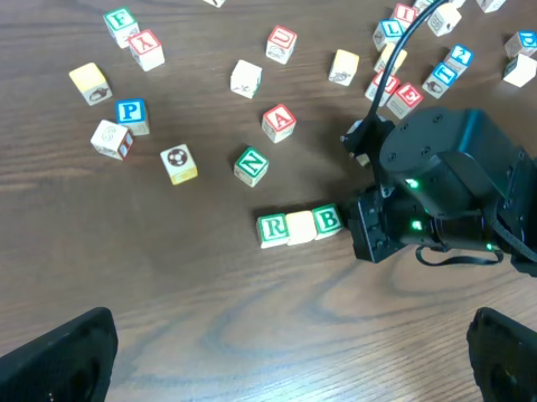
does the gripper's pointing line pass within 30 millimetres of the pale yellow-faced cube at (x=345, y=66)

No.

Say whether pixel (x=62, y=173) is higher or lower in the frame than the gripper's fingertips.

Higher.

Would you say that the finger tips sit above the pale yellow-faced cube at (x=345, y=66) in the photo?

No.

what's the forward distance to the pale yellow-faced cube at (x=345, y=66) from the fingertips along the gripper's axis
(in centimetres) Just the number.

43.2

